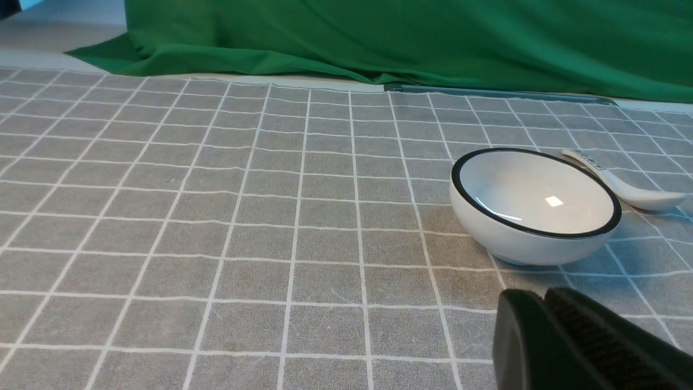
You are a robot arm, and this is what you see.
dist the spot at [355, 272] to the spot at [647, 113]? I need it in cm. 48.6 centimetres
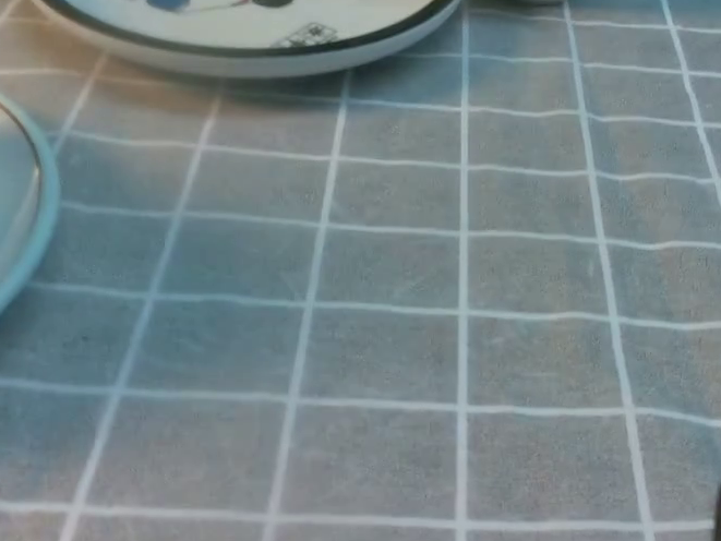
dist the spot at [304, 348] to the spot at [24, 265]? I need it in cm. 8.3 centimetres
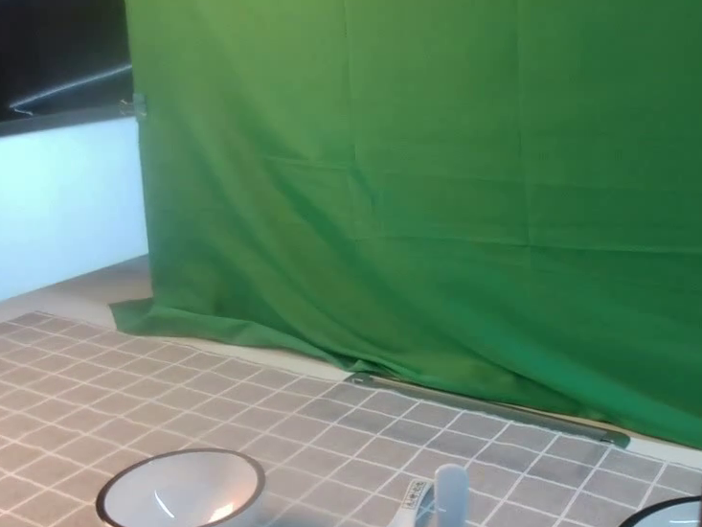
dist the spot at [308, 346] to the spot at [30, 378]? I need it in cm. 28.8 centimetres
